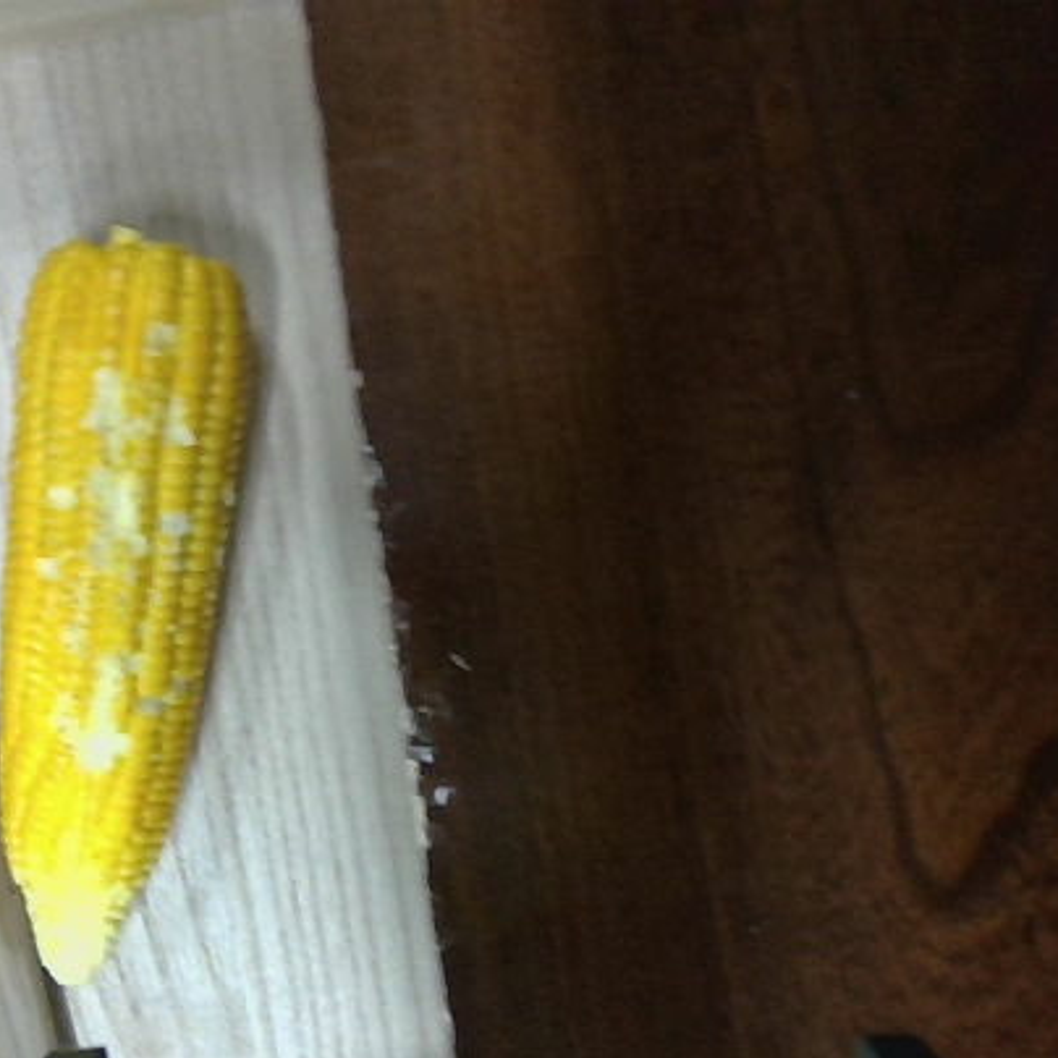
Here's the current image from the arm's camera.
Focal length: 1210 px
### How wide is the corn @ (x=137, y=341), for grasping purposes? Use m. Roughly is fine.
~0.05 m

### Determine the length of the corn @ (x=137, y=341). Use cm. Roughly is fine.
~17 cm

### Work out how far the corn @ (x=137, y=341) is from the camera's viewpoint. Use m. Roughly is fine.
~0.25 m

